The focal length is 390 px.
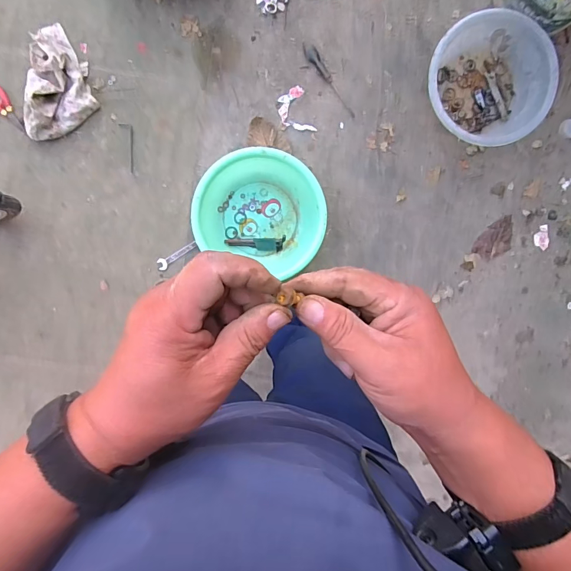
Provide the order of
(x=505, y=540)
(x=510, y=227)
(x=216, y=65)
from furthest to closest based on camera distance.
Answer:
1. (x=510, y=227)
2. (x=216, y=65)
3. (x=505, y=540)

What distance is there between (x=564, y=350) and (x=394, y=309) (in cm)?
130.9

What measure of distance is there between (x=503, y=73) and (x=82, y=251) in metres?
1.310

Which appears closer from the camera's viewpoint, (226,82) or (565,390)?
(226,82)

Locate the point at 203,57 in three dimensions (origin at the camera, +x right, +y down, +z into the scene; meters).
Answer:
(-0.225, -0.623, 1.060)

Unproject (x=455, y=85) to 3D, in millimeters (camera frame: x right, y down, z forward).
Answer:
(484, -572, 1108)

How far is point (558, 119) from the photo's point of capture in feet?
3.698

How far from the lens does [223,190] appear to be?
1092 mm

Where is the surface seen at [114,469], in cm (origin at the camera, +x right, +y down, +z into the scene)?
(-9.7, 10.5, 22.1)

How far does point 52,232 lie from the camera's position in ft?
3.594

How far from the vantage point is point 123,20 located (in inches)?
40.40

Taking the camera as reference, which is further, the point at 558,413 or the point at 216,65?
the point at 558,413

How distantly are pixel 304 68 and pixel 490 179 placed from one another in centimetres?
63.5

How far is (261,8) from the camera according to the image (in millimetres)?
1040

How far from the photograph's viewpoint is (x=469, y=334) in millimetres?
1247

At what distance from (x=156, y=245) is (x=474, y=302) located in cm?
99.7

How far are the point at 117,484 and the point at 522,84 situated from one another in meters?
1.333

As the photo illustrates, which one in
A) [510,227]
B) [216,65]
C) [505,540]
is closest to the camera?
[505,540]

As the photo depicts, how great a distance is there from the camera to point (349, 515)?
8.47 inches

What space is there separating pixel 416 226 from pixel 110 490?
1.136 meters

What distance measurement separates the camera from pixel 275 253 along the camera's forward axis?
1159 mm

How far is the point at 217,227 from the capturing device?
1116 millimetres

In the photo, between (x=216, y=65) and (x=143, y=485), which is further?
(x=216, y=65)
